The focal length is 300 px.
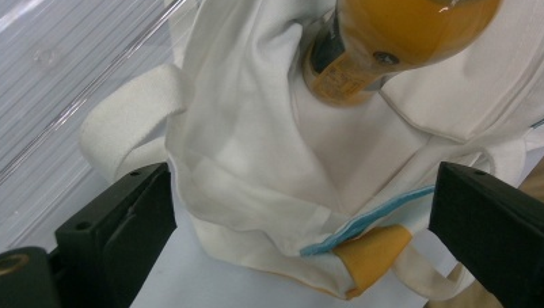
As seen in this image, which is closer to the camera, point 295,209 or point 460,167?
point 460,167

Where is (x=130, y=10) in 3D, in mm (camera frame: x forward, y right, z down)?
(219, -105, -107)

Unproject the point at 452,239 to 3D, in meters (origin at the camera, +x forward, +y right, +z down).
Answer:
(0.085, 0.052, 0.025)

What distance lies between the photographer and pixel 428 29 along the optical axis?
10.1 centimetres

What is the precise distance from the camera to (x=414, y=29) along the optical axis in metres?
0.10

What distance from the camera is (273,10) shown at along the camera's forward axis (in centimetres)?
15.9

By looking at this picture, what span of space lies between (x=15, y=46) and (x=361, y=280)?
0.28 meters

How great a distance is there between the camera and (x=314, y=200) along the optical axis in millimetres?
182

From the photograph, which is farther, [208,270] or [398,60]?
[208,270]

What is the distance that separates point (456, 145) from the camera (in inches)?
7.85

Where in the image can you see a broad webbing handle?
(121,121)

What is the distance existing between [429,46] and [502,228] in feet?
0.22

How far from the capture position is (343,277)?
0.16 m

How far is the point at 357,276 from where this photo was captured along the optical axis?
15.4cm

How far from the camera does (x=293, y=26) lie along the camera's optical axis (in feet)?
0.55

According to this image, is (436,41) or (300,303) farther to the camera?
(300,303)

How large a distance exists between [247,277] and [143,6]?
21.9 cm

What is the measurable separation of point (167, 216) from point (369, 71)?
0.371 ft

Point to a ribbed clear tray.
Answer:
(46,75)
